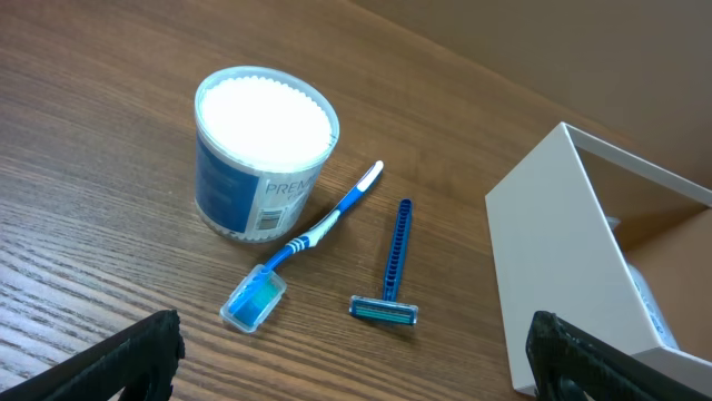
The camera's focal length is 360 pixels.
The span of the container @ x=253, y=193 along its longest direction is 109mm.
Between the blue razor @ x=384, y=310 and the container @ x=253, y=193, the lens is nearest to the container.
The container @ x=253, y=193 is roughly 71mm across.
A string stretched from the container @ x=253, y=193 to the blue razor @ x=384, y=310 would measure 111mm.
